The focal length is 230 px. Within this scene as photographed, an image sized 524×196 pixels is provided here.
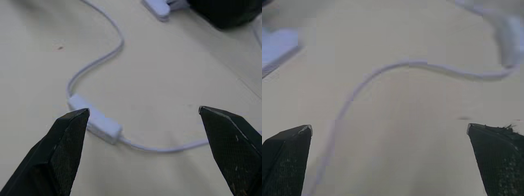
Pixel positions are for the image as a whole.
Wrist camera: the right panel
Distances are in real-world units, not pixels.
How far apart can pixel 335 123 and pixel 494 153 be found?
126 millimetres

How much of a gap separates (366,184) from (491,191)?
8.3 cm

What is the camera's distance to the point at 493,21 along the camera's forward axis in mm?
291

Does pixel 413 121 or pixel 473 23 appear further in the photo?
pixel 473 23

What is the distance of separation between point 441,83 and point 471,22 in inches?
4.60

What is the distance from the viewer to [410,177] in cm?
15.0

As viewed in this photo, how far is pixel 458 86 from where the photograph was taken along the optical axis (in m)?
0.216

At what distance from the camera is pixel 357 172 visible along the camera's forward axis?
151 millimetres

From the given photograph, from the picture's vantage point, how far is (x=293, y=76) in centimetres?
21.4

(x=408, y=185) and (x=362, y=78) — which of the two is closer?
(x=408, y=185)

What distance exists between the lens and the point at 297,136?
81mm

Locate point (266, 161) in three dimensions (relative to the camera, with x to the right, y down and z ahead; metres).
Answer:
(-0.037, 0.019, 0.063)

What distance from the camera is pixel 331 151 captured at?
6.35 inches

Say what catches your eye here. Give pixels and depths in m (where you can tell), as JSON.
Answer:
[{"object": "switch", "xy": [513, 40], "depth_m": 0.266}, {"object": "cord", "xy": [415, 63]}]

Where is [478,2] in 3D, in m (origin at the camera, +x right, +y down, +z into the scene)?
(0.112, -0.128, 0.321)

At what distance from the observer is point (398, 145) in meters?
0.168

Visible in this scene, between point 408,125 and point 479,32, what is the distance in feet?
0.525

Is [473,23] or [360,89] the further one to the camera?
[473,23]
